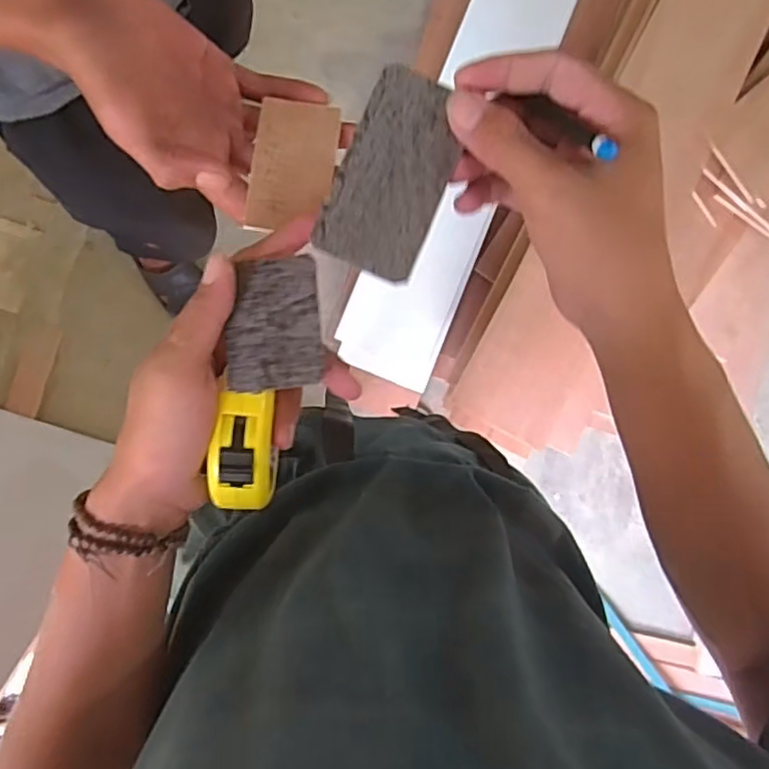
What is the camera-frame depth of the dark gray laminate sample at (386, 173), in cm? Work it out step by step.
Edges: (433, 81), (354, 267)
Actual span parallel to the image plane ~ 9.4 cm
Span in the image = sqrt((433 - 354)**2 + (267 - 81)**2) = 202 px
Focal length ~ 640 px
Depth = focal length * actual span / span in the image = 640 * 9.4 / 202 = 29.8 cm
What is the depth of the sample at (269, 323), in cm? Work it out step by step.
Edges: (275, 258), (275, 390)
Actual span parallel to the image plane ~ 6.5 cm
Span in the image = 390 - 258 = 132 px
Depth = focal length * actual span / span in the image = 640 * 6.5 / 132 = 31.5 cm
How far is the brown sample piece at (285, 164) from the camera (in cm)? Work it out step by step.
Edges: (290, 100), (271, 232)
Actual span parallel to the image plane ~ 7.3 cm
Span in the image = sqrt((290 - 271)**2 + (232 - 100)**2) = 133 px
Depth = focal length * actual span / span in the image = 640 * 7.3 / 133 = 35.1 cm
